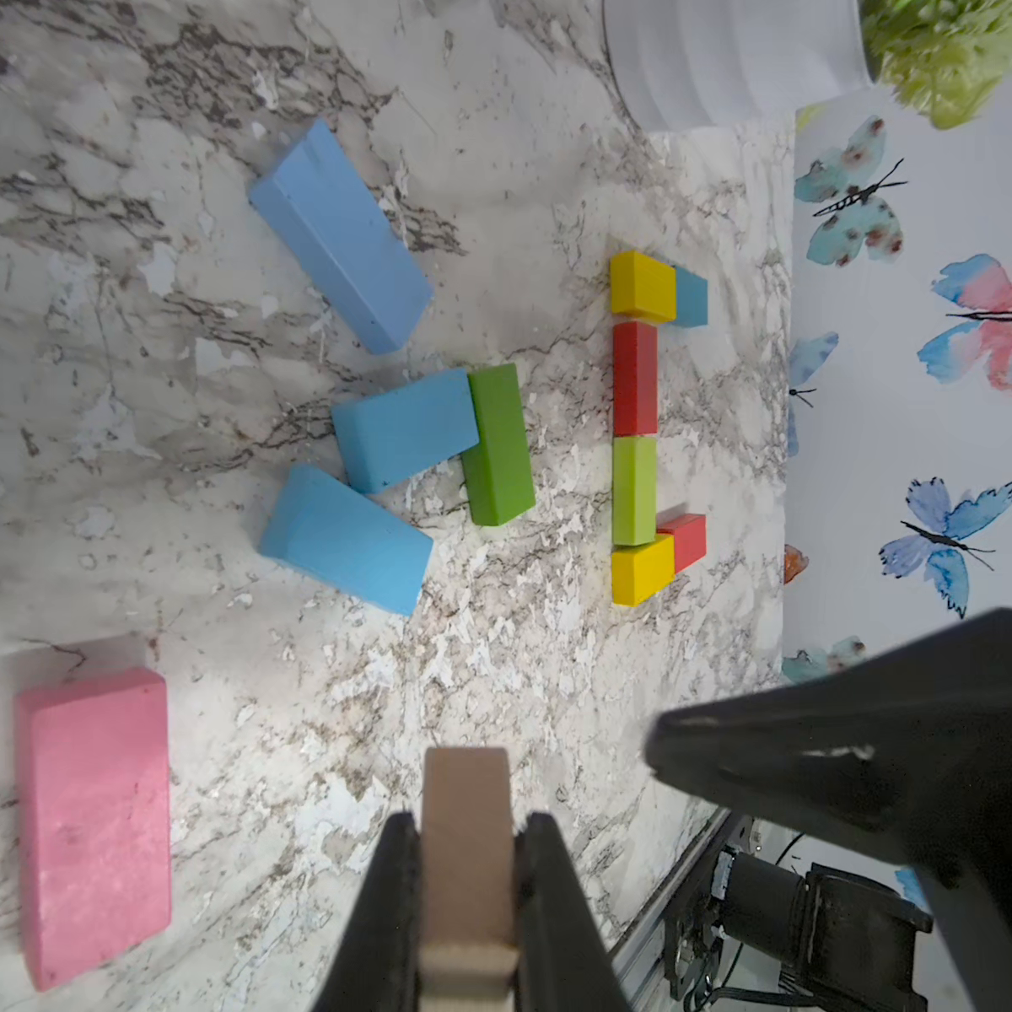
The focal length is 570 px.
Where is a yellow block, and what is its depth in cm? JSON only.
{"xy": [643, 279], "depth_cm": 32.9}
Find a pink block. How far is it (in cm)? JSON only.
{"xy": [91, 729], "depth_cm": 13.0}
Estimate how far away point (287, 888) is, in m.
0.188
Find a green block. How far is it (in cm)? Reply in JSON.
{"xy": [496, 461], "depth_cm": 23.7}
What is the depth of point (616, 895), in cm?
37.1
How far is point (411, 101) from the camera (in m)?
0.216
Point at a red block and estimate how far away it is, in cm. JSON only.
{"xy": [631, 335], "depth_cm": 33.0}
